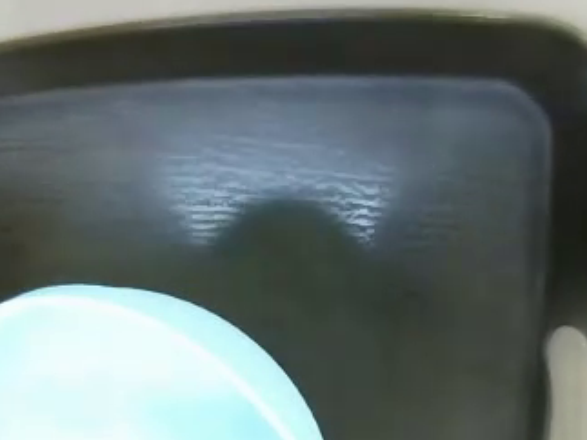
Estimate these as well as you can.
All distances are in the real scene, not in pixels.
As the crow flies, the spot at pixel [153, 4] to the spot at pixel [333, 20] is 7.6 cm.
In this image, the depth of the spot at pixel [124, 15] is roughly 23.8 cm.
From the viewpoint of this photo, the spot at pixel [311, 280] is 23.9 cm away.
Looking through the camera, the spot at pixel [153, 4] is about 23.5 cm away.
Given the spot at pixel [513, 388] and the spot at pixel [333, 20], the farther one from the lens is the spot at pixel [513, 388].
